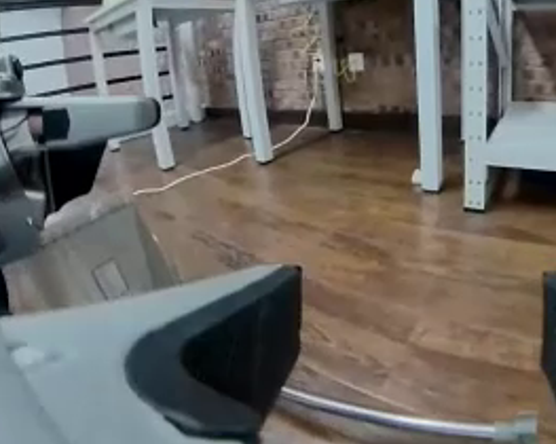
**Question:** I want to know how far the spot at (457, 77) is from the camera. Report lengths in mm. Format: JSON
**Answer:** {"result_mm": 1089}

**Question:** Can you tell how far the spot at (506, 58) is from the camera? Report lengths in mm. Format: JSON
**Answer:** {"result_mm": 831}

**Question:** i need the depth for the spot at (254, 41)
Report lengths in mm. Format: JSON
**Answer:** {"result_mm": 1126}

